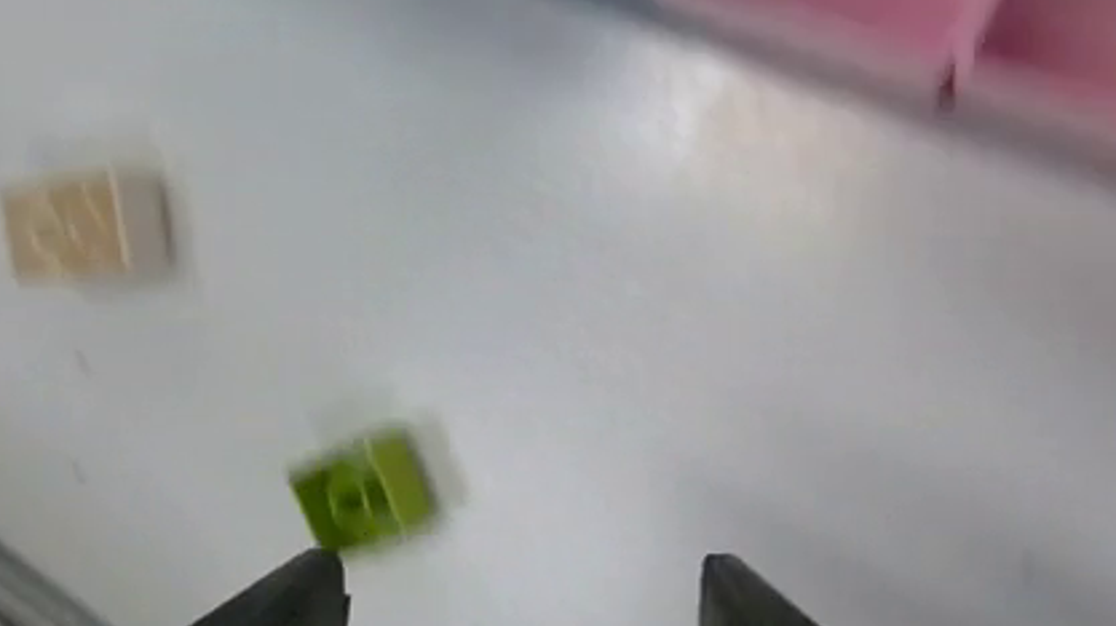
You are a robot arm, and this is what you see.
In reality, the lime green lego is 3.8 cm wide.
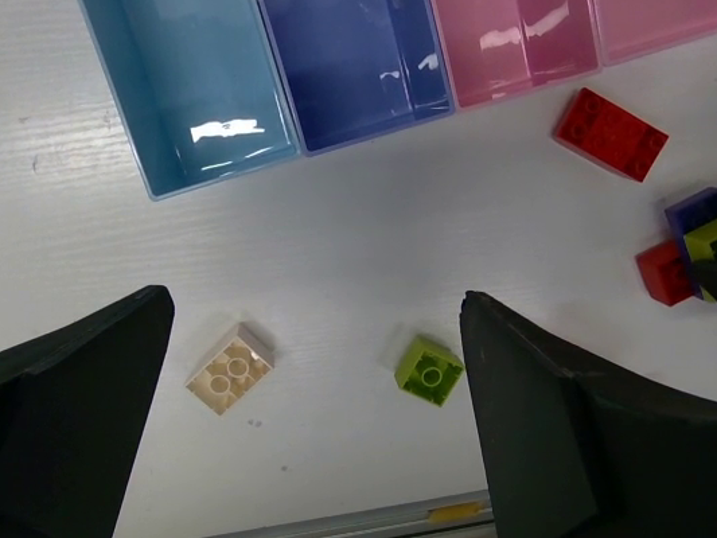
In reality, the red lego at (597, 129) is 3.3 cm wide.
